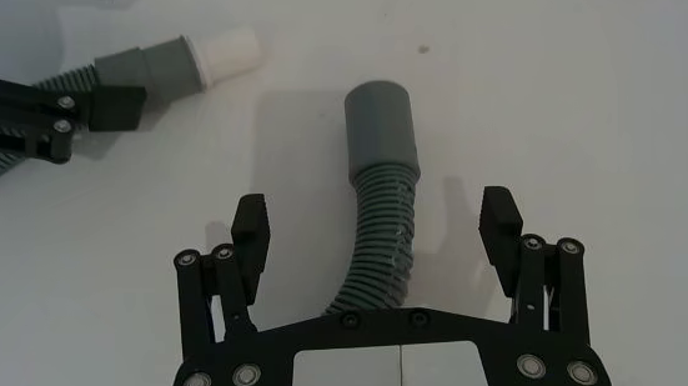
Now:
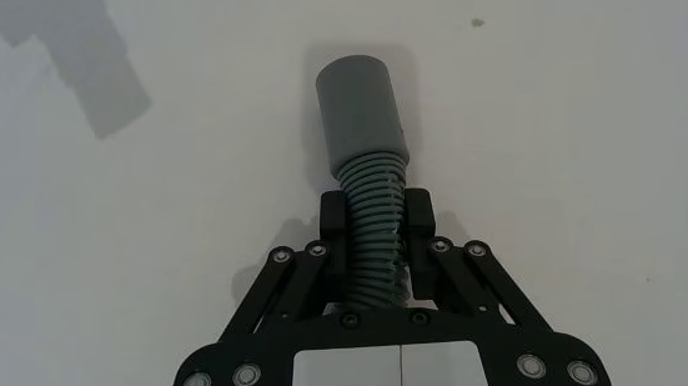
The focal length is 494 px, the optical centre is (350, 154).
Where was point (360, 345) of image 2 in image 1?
on the gripper
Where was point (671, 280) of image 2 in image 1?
[617, 259]
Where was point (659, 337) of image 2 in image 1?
[618, 309]
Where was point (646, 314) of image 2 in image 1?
[603, 292]
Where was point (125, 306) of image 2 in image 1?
[144, 380]
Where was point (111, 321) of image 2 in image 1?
out of view
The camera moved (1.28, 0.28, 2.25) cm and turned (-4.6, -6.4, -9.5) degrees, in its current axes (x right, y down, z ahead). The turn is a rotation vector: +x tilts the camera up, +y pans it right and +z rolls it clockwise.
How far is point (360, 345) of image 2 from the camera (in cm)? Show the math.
Same point in image 1: it moves with the camera, so can't triangulate
Depth by eye ≈ 11.3 cm
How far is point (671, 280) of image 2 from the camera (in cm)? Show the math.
Same point in image 1: (617, 259)
Lens distortion: small
With the camera's turn undone = (617, 259) rotated by (4.6, 6.4, 9.5) degrees = (668, 273)
Shift in y = 273 - 280 = -7 px, too small to triangulate
Depth by eye ≈ 18.5 cm
